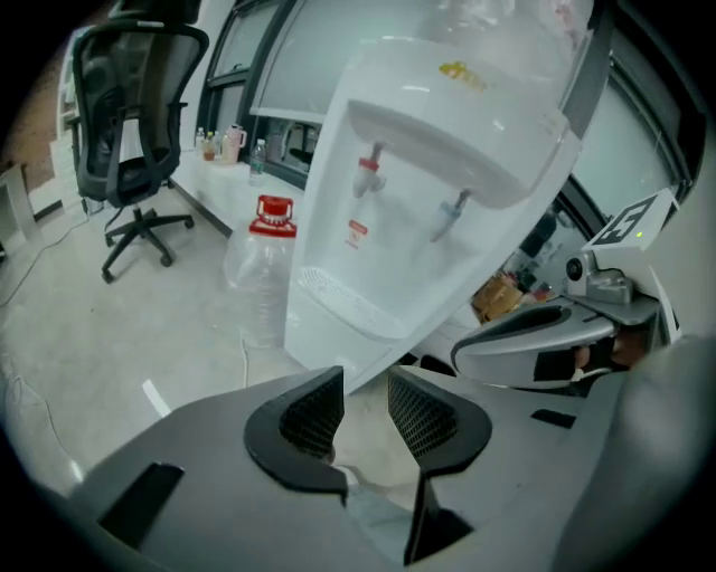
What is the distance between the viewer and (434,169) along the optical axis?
180mm

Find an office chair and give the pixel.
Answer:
(140, 123)

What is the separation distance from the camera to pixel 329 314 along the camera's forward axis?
357mm

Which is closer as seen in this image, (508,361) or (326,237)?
(508,361)

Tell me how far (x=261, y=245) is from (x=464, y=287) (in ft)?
1.34

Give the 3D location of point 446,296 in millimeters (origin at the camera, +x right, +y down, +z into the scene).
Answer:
(134, 20, 247)

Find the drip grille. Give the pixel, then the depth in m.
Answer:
[341,302], 0.310 m

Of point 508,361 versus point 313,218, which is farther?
point 313,218

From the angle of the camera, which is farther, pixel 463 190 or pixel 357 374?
pixel 357 374

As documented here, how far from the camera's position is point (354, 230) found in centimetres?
27.5

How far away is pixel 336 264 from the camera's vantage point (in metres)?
0.32

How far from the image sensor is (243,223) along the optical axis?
14.91 inches

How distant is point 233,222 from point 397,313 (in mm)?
1056

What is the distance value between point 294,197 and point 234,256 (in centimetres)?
57.7

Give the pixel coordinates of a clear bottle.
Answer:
(264, 261)

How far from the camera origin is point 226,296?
673 mm

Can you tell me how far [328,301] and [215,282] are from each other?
78.0cm

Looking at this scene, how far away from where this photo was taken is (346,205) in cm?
26.0

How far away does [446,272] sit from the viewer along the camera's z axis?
23.7 cm

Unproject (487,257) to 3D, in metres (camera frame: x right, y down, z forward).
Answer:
(0.168, -0.035, 0.193)
